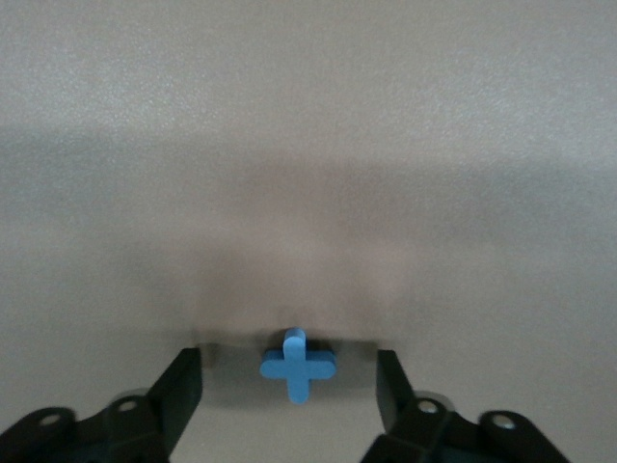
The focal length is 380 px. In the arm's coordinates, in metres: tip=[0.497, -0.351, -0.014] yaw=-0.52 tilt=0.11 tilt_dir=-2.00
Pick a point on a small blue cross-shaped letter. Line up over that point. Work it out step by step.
Small blue cross-shaped letter: at (294, 364)
Spot straight below the gripper: (288, 376)
Offset right in the picture: about 0.004 m
Offset up in the picture: about 0.016 m
Picture right, in the arm's axes = (cos(yaw), sin(yaw)) = (cos(-0.52), sin(-0.52)) = (0.868, -0.497)
Picture up, in the arm's axes = (-sin(yaw), cos(yaw)) = (0.497, 0.868)
Move = offset right * picture right + offset up * picture up = 0.004 * (0.868, -0.497) + 0.016 * (0.497, 0.868) = (0.011, 0.012) m
New position = tip + move = (0.497, -0.351) + (0.011, 0.012) = (0.508, -0.339) m
Distance to move = sqrt(0.011^2 + 0.012^2) = 0.016 m
Lined up before moving (within 0.02 m)? 0.016 < 0.02, so yes
